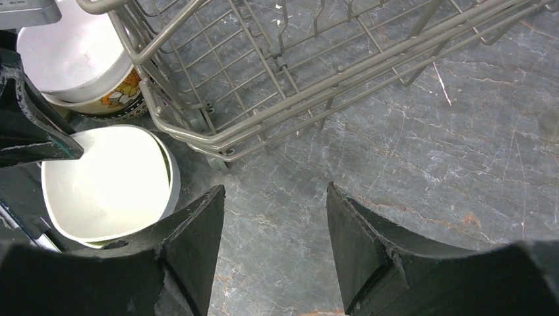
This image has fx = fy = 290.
the bowl at x=109, y=194 lateral offset from jaws = left by 0.167 meters
fingertip plane to the bowl at x=109, y=194 = 0.069 meters
